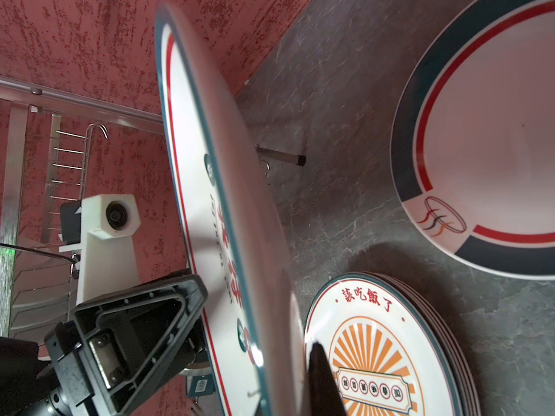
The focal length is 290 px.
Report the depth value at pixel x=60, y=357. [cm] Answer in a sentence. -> Relative to the camera, pixel x=60, y=357 sits at a depth of 18.4 cm.
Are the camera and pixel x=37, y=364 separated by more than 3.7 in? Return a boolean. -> true
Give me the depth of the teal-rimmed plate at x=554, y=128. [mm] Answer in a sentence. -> From the viewpoint of this photo, the teal-rimmed plate at x=554, y=128 is 180 mm away.
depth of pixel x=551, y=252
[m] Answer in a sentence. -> Pixel x=551, y=252 lies at roughly 0.167 m from the camera.
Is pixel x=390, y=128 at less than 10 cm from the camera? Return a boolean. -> false
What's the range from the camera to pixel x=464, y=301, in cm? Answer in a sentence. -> Pixel x=464, y=301 is at a depth of 22.5 cm.
